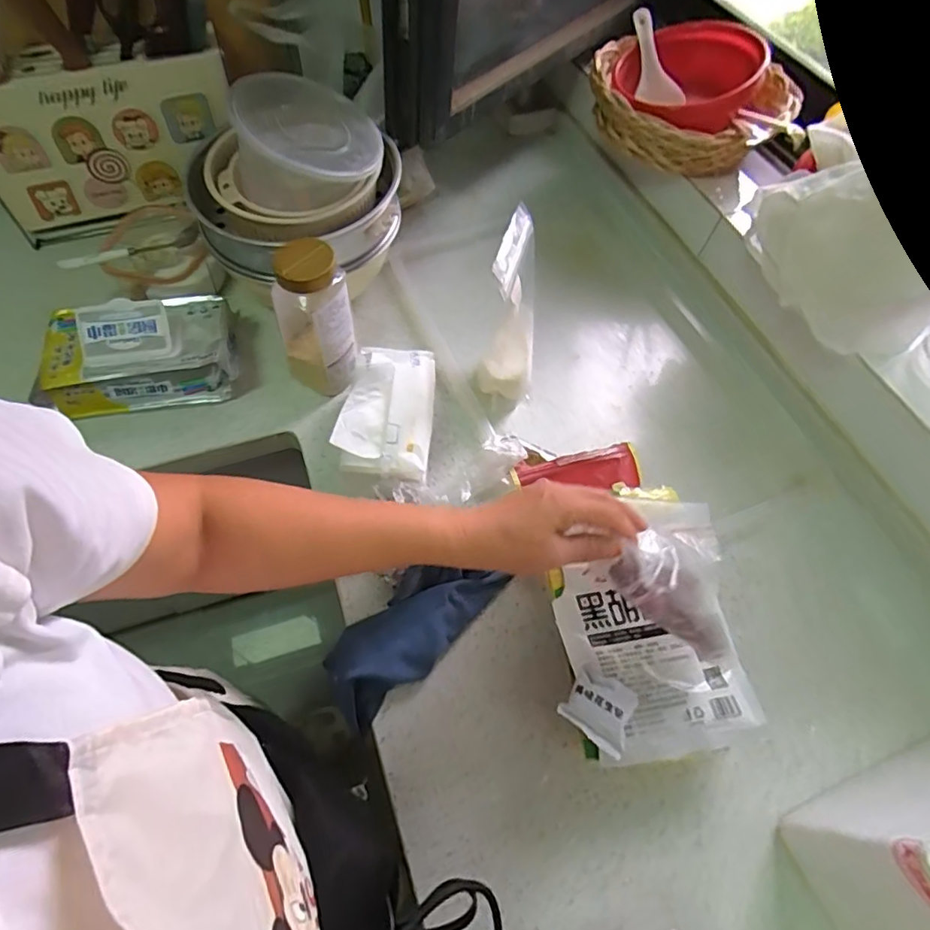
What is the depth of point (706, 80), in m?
0.696
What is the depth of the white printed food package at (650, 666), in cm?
47.6
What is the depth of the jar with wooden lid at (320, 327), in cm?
64.4
